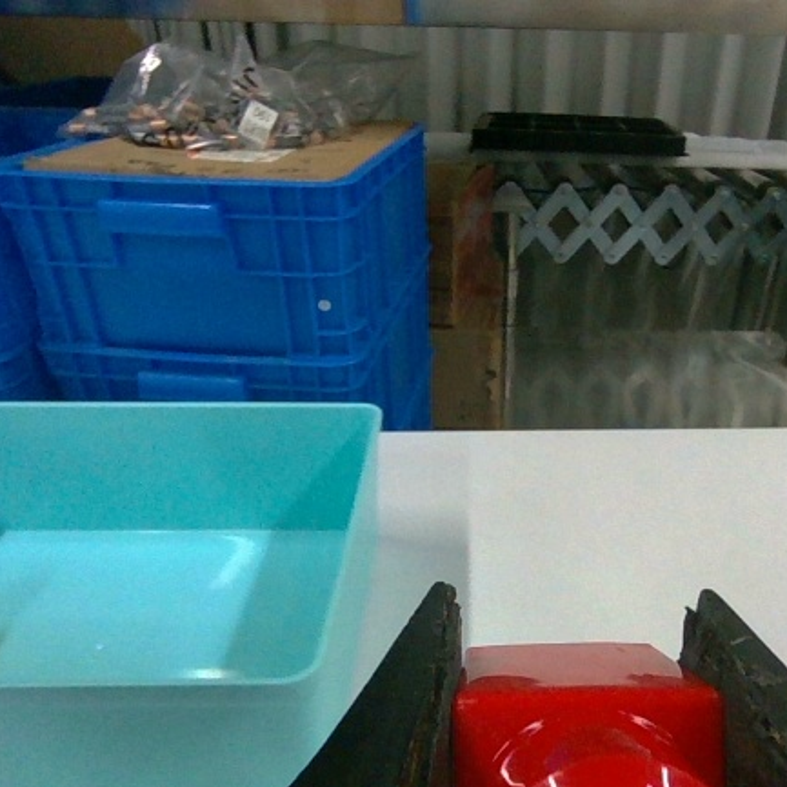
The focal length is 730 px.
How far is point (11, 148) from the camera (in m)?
0.90
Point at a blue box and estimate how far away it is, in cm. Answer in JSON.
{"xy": [189, 264], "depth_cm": 63.3}
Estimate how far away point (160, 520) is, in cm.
51.5
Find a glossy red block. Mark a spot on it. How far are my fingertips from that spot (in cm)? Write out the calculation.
Where the fingertips would meet: at (562, 618), depth ≈ 10.1 cm
Glossy red block: at (589, 758), depth ≈ 7.2 cm
Ahead = object depth - fingertip depth = 7.2 - 10.1 = -2.9 cm
Right of the fingertips ≈ 0.0 cm
Down from the fingertips ≈ 0.7 cm
Distance = sqrt(ahead^2 + right^2 + down^2) = sqrt((-2.9)^2 + 0.0^2 + 0.7^2) = 3.0 cm
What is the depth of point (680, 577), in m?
0.51
